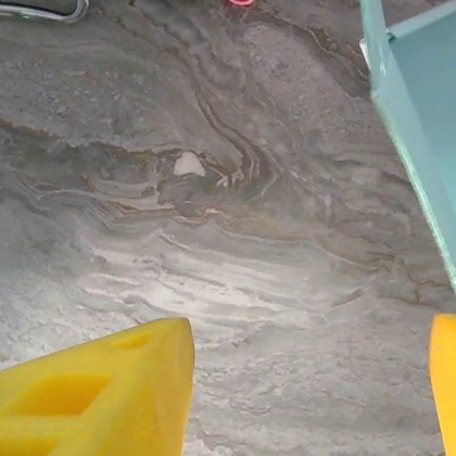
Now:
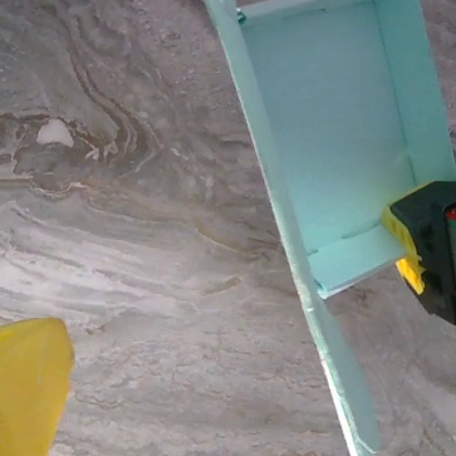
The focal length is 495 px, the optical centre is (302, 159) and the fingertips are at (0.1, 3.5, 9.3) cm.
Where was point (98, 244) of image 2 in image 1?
[235, 264]
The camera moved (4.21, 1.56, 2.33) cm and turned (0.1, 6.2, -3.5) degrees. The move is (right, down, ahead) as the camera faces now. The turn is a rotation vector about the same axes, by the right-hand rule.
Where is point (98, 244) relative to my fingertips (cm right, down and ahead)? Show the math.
Same point in image 1: (235, 264)
Lens distortion: small
With the camera's turn undone = (235, 264) rotated by (-0.1, -6.2, 3.5) degrees = (173, 261)
Shift in x = 173 - 98 = 75 px
Pixels from centre = 173 - 302 = -129 px
Depth = (focal length * move right - pixels from centre * move ahead) / shift = (495 * 4.21 - (-129) * 2.33) / 75 = (2083.95 - (-300.57)) / 75 = 2384.52 / 75 = 31.8 cm
Right of the camera = (x - centre x) * depth / focal length = (98 - 302) * 31.8 / 495 = -13.1 cm
Down from the camera = (y - centre y) * depth / focal length = (244 - 159) * 31.8 / 495 = 5.5 cm
From the fingertips = (right, down, depth) - fingertips = (-13.1, 5.5, 31.8) - (0.1, 3.5, 9.3) = (-13.2, 2.0, 22.5) cm
Is that point where the fingertips would close? no
